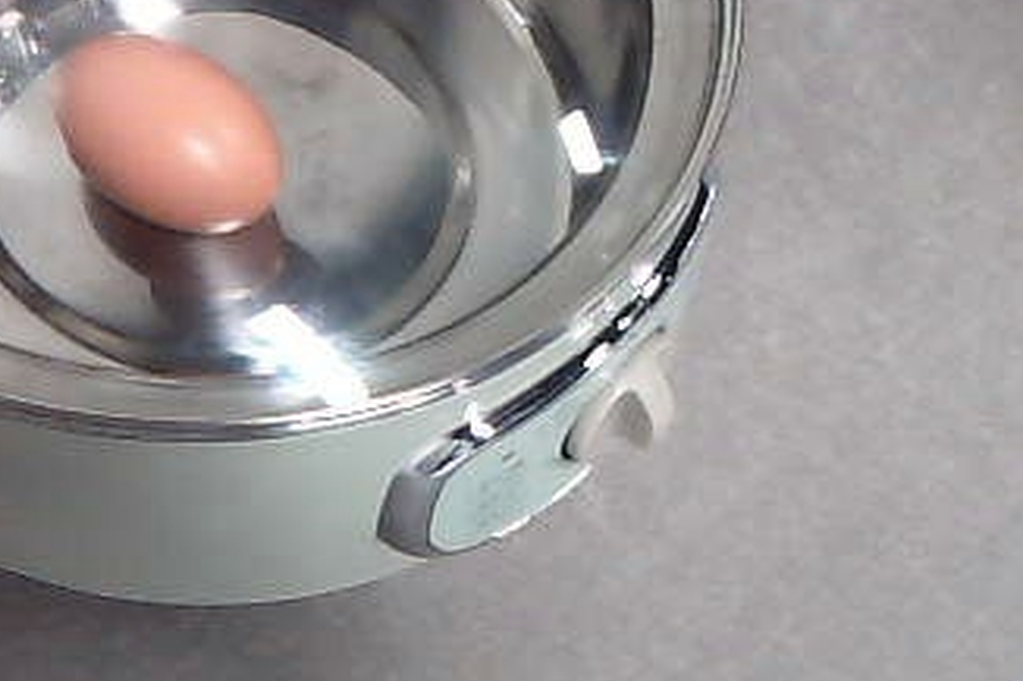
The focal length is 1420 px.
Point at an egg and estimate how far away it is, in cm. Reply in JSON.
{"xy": [171, 136], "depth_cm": 33.3}
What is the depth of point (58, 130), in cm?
36.9
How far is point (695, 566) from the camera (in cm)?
44.0
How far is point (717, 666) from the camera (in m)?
0.432
